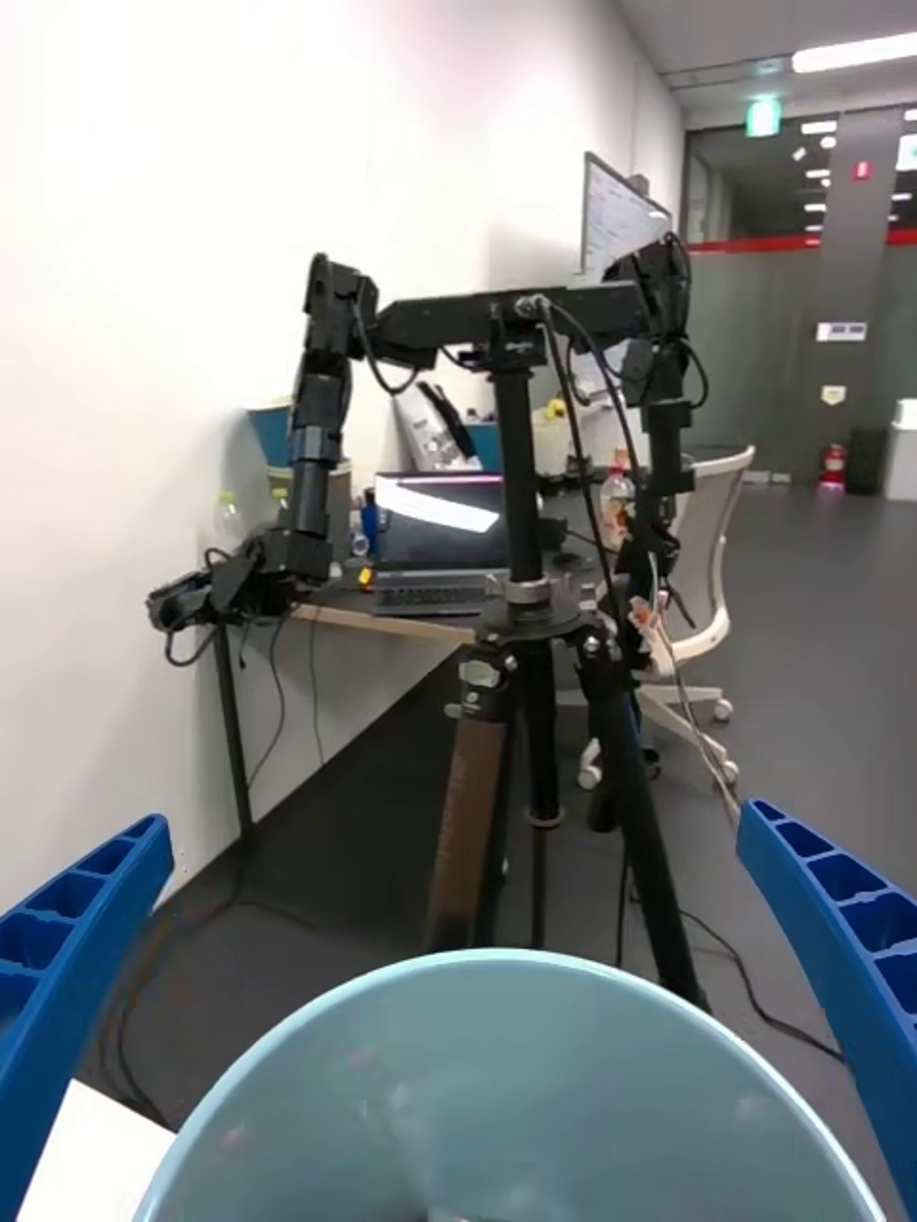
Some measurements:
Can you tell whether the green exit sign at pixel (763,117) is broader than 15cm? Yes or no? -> yes
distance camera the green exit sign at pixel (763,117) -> Depth: 528.0cm.
